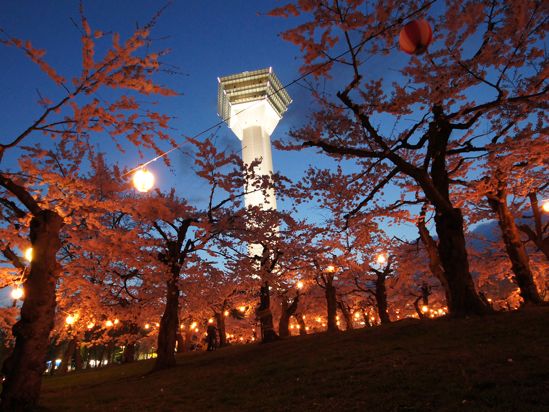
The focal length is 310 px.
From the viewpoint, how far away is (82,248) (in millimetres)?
12224

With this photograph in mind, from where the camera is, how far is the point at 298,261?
19969mm

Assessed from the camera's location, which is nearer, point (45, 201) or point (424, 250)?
point (45, 201)

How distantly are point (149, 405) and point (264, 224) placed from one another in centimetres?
1163

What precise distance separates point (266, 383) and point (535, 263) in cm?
2836

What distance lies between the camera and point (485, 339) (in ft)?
25.2

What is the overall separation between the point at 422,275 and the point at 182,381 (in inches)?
1109

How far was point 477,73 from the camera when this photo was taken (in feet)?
29.9

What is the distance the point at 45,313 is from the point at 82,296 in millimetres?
12113

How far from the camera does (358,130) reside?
12.2 m

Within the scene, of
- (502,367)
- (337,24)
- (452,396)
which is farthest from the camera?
(337,24)

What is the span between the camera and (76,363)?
28.4 m

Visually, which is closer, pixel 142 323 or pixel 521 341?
pixel 521 341

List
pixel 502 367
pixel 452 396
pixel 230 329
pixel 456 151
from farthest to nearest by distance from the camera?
pixel 230 329 → pixel 456 151 → pixel 502 367 → pixel 452 396

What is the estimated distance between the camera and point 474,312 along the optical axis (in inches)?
401

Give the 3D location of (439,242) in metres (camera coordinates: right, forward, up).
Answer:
(5.73, 11.07, -1.29)

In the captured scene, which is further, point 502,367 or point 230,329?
point 230,329

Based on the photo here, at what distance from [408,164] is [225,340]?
21757 mm

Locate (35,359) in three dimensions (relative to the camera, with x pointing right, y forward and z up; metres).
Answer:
(-5.75, 7.08, -3.69)

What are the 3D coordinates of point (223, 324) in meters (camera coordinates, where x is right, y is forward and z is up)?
(-4.28, 25.10, -9.74)

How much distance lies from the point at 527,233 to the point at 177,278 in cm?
1702

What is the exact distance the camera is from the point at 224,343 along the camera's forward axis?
2554 centimetres

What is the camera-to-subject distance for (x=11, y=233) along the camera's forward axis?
9.12 meters
